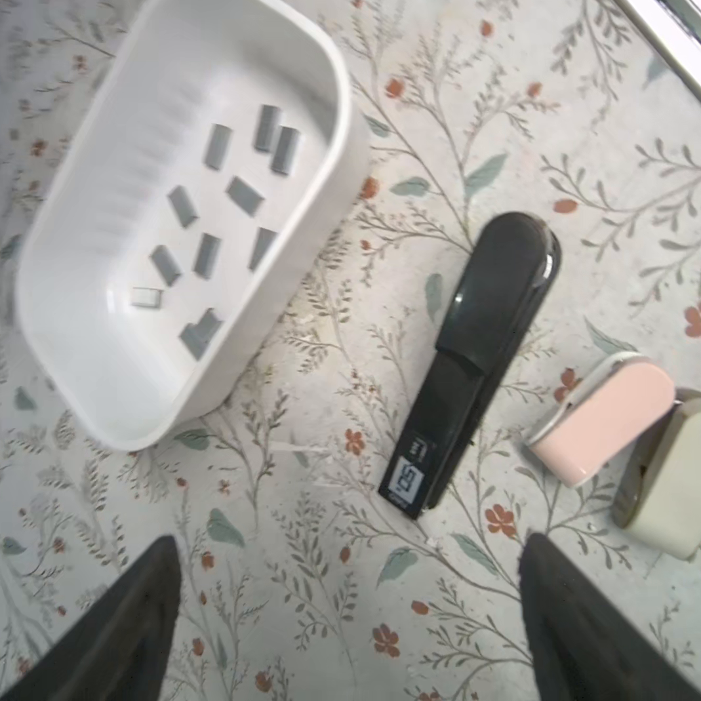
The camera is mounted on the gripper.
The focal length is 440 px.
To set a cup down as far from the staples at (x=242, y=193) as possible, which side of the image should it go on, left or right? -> Right.
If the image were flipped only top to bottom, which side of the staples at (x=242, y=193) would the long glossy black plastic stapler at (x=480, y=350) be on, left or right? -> Right.
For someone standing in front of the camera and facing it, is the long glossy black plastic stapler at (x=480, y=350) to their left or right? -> Left.
